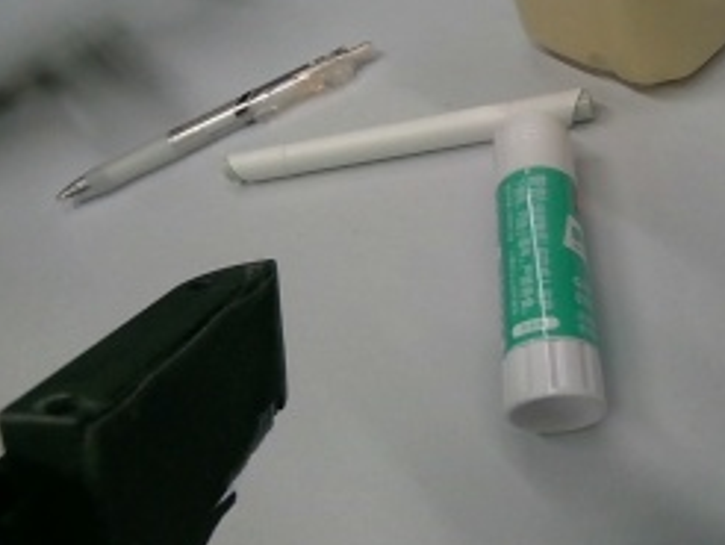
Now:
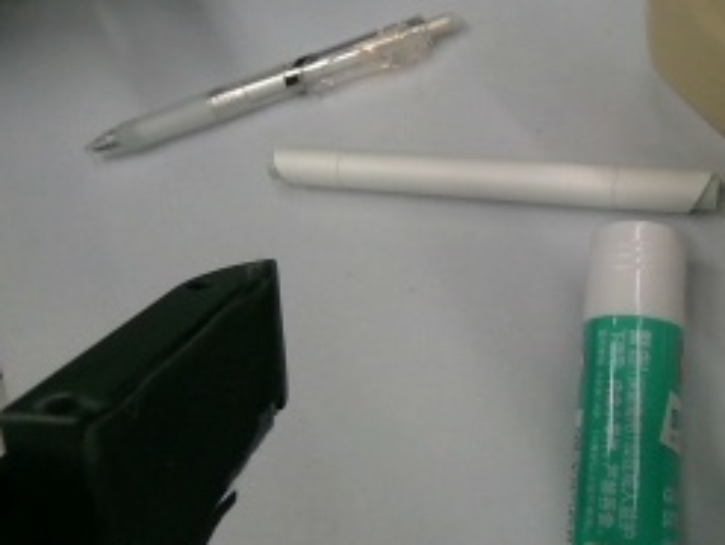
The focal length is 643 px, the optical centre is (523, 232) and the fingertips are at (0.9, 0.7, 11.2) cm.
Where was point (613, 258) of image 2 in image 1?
[510, 136]
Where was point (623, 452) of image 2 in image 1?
[534, 255]
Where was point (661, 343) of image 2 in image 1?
[555, 183]
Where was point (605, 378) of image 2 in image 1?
[514, 213]
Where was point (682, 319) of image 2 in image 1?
[573, 176]
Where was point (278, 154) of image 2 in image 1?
[231, 156]
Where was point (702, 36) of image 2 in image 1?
out of view
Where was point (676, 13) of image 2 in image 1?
out of view
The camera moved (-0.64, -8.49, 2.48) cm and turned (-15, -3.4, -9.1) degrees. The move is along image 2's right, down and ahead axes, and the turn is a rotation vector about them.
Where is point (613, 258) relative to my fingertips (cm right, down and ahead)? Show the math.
In image 1: (510, 136)
Lens distortion: small
Corrected for the turn = (510, 136) rotated by (15, 3.4, 9.1) degrees = (579, -45)
Disparity in y = -45 - 258 = -303 px
Pixels from centre = -45 - 232 = -277 px
Depth = (focal length · move down - pixels from centre · move ahead) / disparity = (643 · (-8.49) - (-277) · 2.48) / (-303) = (-5459.07 - (-686.96)) / (-303) = -4772.11 / (-303) = 15.7 cm
Right of the camera = (x - centre x) · depth / focal length = (613 - 523) · 15.7 / 643 = 2.2 cm
Down from the camera = (y - centre y) · depth / focal length = (258 - 232) · 15.7 / 643 = 0.6 cm
From the fingertips = (right, down, depth) - fingertips = (2.2, 0.6, 15.7) - (0.9, 0.7, 11.2) = (1.3, -0.1, 4.5) cm
Between the fingers? no
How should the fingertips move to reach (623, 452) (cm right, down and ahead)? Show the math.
In image 1: (534, 255)
Lens distortion: small
Corrected for the turn = (534, 255) rotated by (15, 3.4, 9.1) degrees = (583, 89)
Disparity in y = 89 - 452 = -363 px
Pixels from centre = 89 - 232 = -143 px
Depth = (focal length · move down - pixels from centre · move ahead) / disparity = (643 · (-8.49) - (-143) · 2.48) / (-363) = (-5459.07 - (-354.64)) / (-363) = -5104.43 / (-363) = 14.1 cm
Right of the camera = (x - centre x) · depth / focal length = (623 - 523) · 14.1 / 643 = 2.2 cm
Down from the camera = (y - centre y) · depth / focal length = (452 - 232) · 14.1 / 643 = 4.8 cm
From the fingertips = (right, down, depth) - fingertips = (2.2, 4.8, 14.1) - (0.9, 0.7, 11.2) = (1.3, 4.1, 2.9) cm
Between the fingers? no
